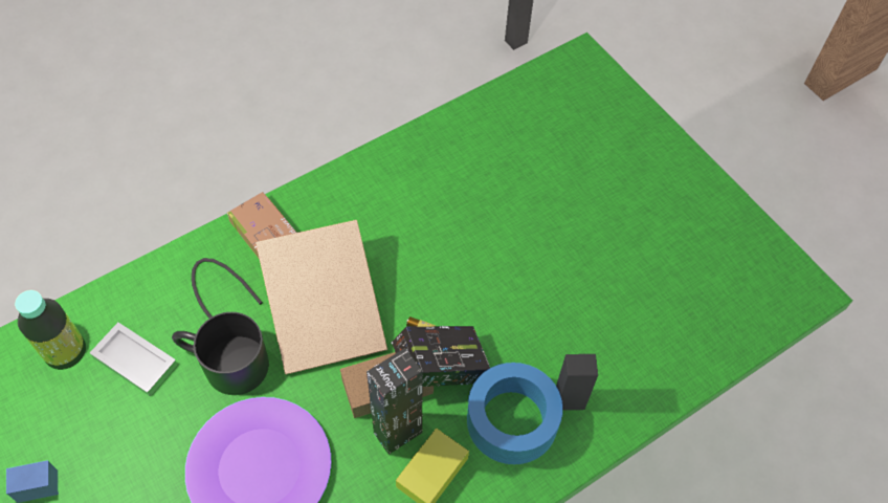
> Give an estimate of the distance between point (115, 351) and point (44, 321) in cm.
11.6cm.
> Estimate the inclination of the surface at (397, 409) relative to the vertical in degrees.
0 degrees.
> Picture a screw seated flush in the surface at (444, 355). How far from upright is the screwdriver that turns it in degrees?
31 degrees.
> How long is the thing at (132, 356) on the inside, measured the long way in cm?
8.1cm.
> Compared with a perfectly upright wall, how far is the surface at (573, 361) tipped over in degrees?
90 degrees.
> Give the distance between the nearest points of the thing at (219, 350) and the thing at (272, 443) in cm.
1.4cm.
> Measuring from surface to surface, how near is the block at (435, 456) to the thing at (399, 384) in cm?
1.6cm.
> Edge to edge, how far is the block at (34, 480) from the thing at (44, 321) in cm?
13.3cm.
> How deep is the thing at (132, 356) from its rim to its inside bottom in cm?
0.8cm.
